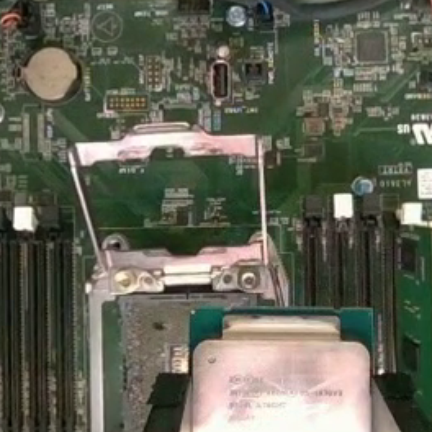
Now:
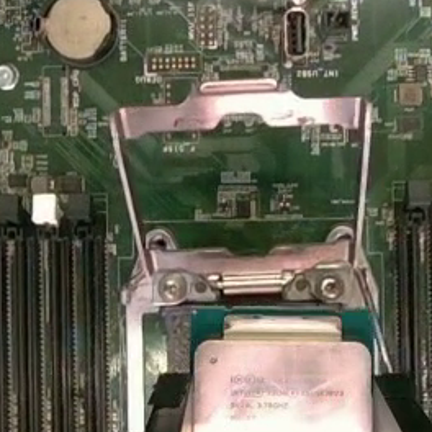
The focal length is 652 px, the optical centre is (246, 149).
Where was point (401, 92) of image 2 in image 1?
[307, 125]
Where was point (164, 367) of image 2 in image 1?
[120, 345]
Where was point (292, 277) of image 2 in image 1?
[219, 272]
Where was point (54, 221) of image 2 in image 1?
[31, 228]
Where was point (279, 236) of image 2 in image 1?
[210, 239]
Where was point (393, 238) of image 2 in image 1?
[301, 241]
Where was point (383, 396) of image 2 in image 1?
on the gripper
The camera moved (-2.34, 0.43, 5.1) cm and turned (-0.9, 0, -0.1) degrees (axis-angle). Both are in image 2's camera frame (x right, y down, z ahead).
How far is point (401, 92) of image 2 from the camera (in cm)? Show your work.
Match in image 1: (307, 125)
Lens distortion: small
Corrected for the turn = (307, 125) rotated by (0.9, 0, 0.1) degrees = (307, 115)
Shift in x = 307 − 401 = -94 px
Pixels from centre = 307 − 246 = 61 px
Depth = (focal length × move right − pixels from centre × move ahead) / shift = (652 × (-2.34) − 61 × 5.1) / (-94) = (-1525.68 − 311.1) / (-94) = -1836.78 / (-94) = 19.5 cm
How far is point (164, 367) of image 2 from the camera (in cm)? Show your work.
Match in image 1: (120, 345)
Lens distortion: small
Corrected for the turn = (120, 345) rotated by (0.9, 0, 0.1) degrees = (120, 334)
Shift in x = 120 − 164 = -44 px
Pixels from centre = 120 − 246 = -126 px
Depth = (focal length × move right − pixels from centre × move ahead) / shift = (652 × (-2.34) − (-126) × 5.1) / (-44) = (-1525.68 − (-642.6)) / (-44) = -883.08 / (-44) = 20.1 cm
